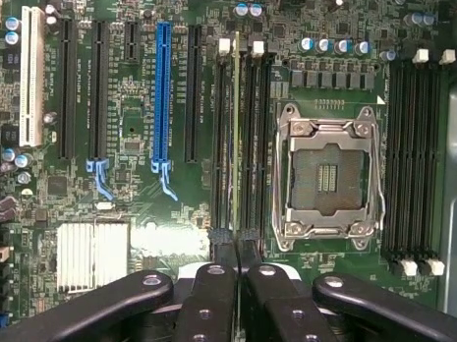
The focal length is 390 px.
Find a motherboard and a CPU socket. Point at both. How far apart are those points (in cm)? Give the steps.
Motherboard: pixel (175, 103), depth ≈ 26.1 cm
CPU socket: pixel (328, 195), depth ≈ 27.2 cm
Offset in the image plane ≈ 12.4 cm
Depth offset = 27.2 - 26.1 = 1.1 cm
Total distance = √(offset in the image plane² + depth offset²) = √(12.4² + 1.1²) = 12.4 cm
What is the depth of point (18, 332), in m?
0.077
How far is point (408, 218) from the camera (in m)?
0.280
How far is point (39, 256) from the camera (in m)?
0.255
